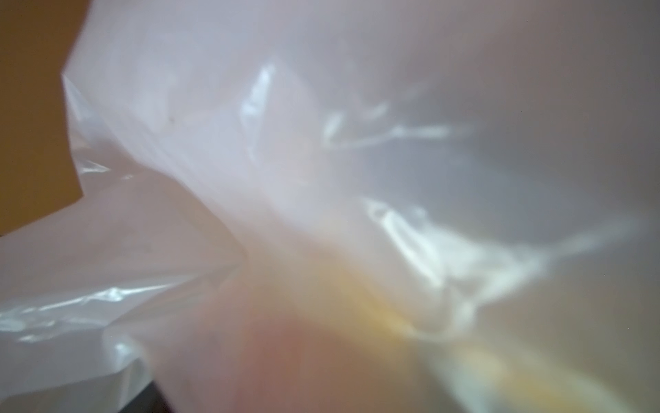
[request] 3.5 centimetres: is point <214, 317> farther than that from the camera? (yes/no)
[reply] yes
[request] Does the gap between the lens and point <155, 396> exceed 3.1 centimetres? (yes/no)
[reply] yes
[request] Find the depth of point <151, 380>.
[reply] around 6.4 centimetres
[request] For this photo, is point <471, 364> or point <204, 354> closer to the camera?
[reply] point <204, 354>
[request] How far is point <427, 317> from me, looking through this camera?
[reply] around 12.3 centimetres
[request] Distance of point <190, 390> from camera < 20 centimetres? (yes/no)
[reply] yes
